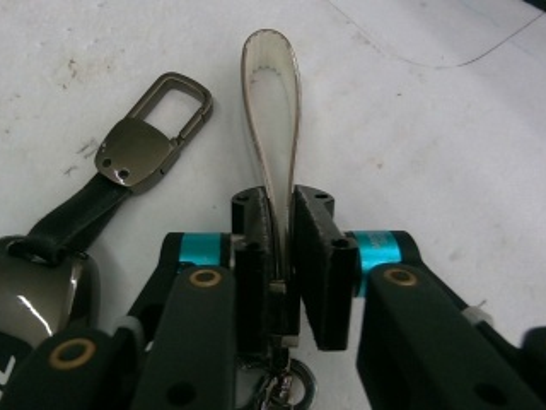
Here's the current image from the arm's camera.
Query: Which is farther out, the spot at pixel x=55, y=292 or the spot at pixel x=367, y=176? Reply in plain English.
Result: Probably the spot at pixel x=367, y=176.
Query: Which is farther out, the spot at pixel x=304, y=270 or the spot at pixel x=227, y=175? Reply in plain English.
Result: Probably the spot at pixel x=227, y=175.
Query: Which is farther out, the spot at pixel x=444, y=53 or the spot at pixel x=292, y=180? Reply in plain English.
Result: Probably the spot at pixel x=444, y=53.
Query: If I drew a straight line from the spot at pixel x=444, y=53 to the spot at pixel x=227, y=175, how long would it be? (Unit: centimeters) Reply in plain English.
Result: Just about 8.7 centimeters.
